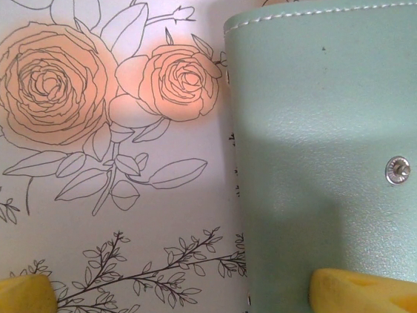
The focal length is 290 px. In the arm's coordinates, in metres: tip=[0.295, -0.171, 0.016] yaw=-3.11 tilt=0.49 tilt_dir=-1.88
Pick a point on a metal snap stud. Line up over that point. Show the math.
Metal snap stud: pixel (396, 171)
Spot straight below the gripper: (185, 275)
Error right in the picture ≈ 0.063 m
Error up in the picture ≈ 0.035 m
Picture right, in the arm's axes = (cos(yaw), sin(yaw)) = (cos(-3.11), sin(-3.11)) = (-1.000, -0.032)
Picture up, in the arm's axes = (-sin(yaw), cos(yaw)) = (0.032, -1.000)
Move = error right · picture right + error up · picture up = 0.063 · (-1.000, -0.032) + 0.035 · (0.032, -1.000) = (-0.062, -0.037) m
Target = tip + move = (0.295, -0.171) + (-0.062, -0.037) = (0.233, -0.208) m
Distance to move = √((-0.062)² + (-0.037)²) = 0.072 m
Lined up already (within 0.02 m)? 0.072 ≥ 0.02, so no
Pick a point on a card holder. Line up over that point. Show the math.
Card holder: pixel (320, 175)
Spot straight below the gripper: (185, 275)
Error right in the picture ≈ 0.039 m
Error up in the picture ≈ 0.034 m
Picture right, in the arm's axes = (cos(yaw), sin(yaw)) = (cos(-3.11), sin(-3.11)) = (-1.000, -0.032)
Picture up, in the arm's axes = (-sin(yaw), cos(yaw)) = (0.032, -1.000)
Move = error right · picture right + error up · picture up = 0.039 · (-1.000, -0.032) + 0.034 · (0.032, -1.000) = (-0.038, -0.035) m
Target = tip + move = (0.295, -0.171) + (-0.038, -0.035) = (0.257, -0.206) m
Distance to move = √((-0.038)² + (-0.035)²) = 0.052 m
Lined up already (within 0.02 m)? 0.052 ≥ 0.02, so no
